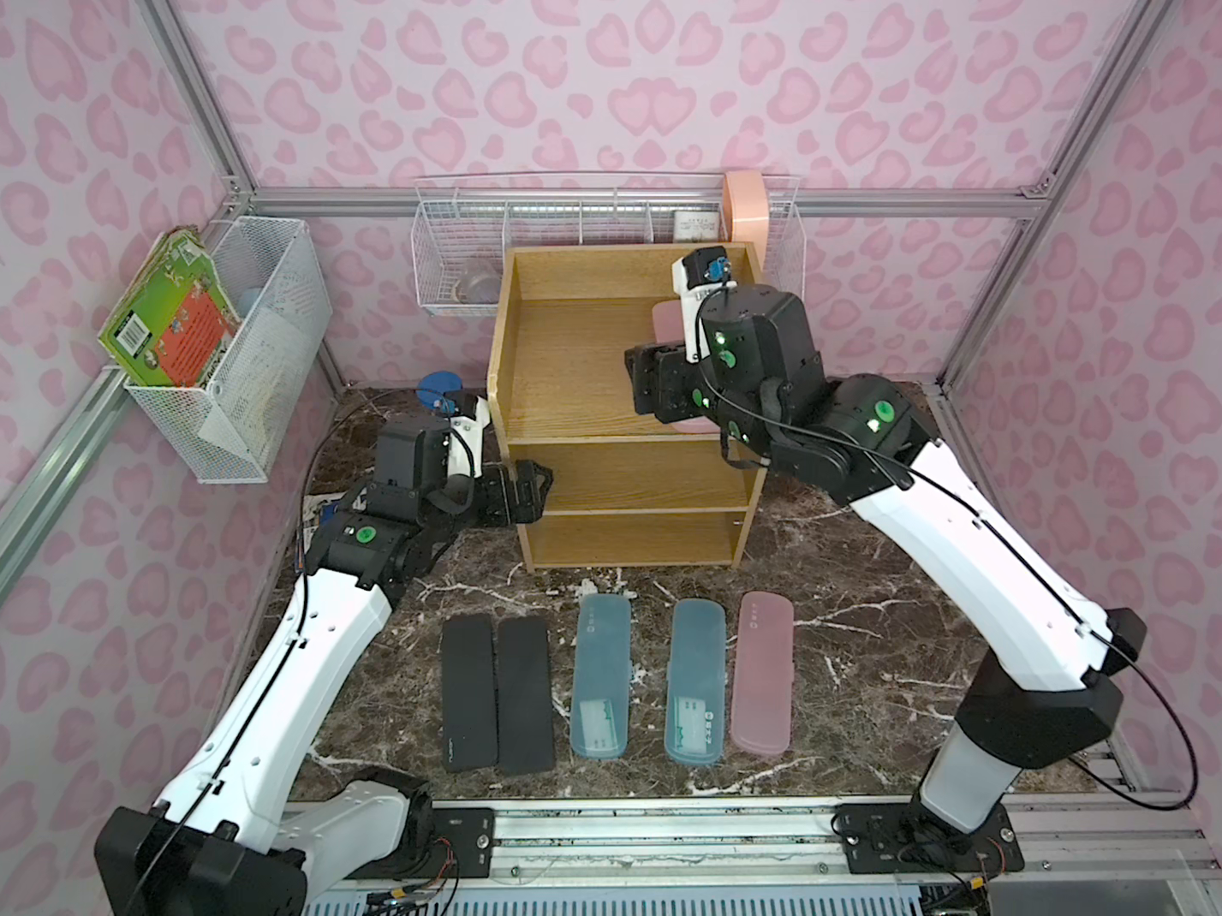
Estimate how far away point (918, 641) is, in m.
0.907
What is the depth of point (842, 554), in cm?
99.8
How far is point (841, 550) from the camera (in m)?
1.002
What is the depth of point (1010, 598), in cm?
42.0
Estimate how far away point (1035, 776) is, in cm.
79.8
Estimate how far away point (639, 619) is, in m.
0.933
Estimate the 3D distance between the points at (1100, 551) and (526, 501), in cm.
82.8
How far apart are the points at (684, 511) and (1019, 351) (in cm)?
67.9
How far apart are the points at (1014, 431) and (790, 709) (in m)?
0.643
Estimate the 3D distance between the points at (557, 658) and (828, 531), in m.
0.471
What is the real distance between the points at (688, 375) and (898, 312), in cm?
77.2
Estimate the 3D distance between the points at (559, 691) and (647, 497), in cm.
28.8
